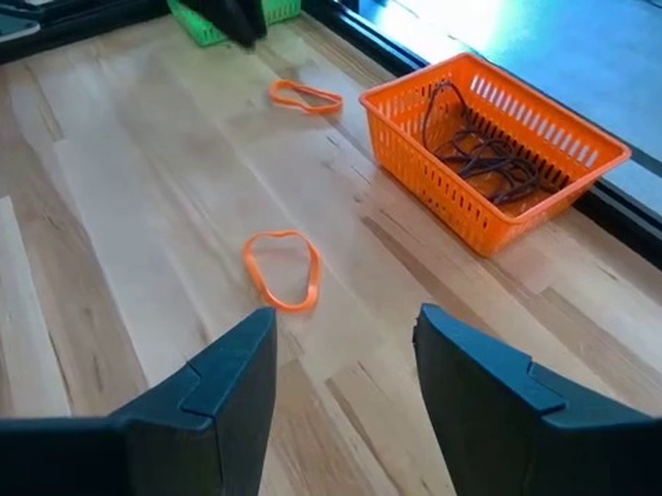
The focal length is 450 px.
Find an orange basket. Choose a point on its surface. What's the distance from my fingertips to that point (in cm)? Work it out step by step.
Where the fingertips would meet: at (352, 324), depth ≈ 10.9 cm
Orange basket: at (556, 139), depth ≈ 32.4 cm
Forward = object depth − fingertip depth = 32.4 − 10.9 = 21.5 cm
Right of the fingertips ≈ 16.9 cm
Down from the fingertips ≈ -9.7 cm
Total distance = √(forward² + right² + down²) = √(21.5² + 16.9² + (-9.7)²) = 29.0 cm
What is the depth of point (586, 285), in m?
0.291
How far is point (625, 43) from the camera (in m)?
2.046
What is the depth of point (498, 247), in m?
0.291
